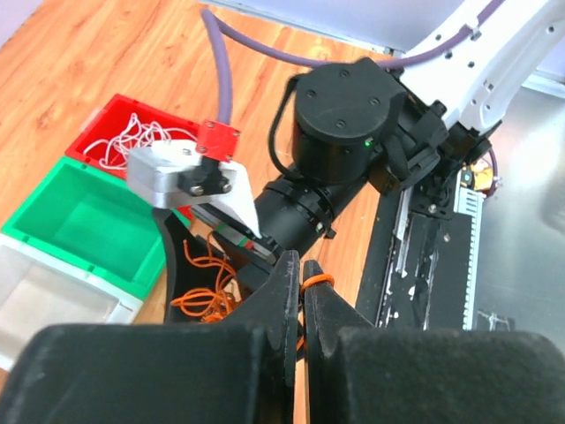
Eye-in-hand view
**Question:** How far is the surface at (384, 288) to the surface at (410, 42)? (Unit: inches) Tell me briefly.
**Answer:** Straight-line distance, the surface at (384, 288) to the surface at (410, 42): 21.8 in.

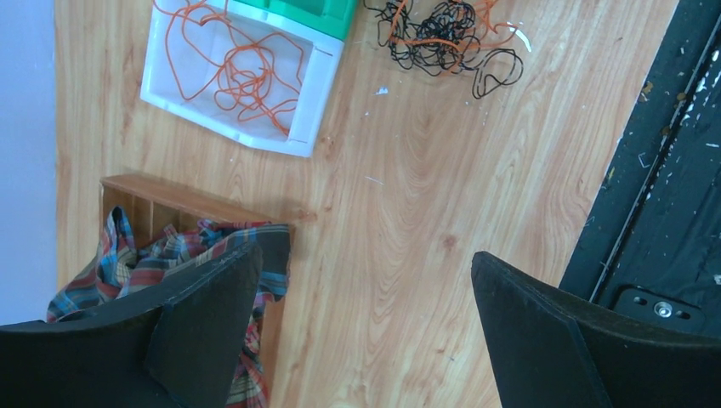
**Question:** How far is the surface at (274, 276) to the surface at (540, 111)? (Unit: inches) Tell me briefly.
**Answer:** Straight-line distance, the surface at (274, 276) to the surface at (540, 111): 11.8 in.

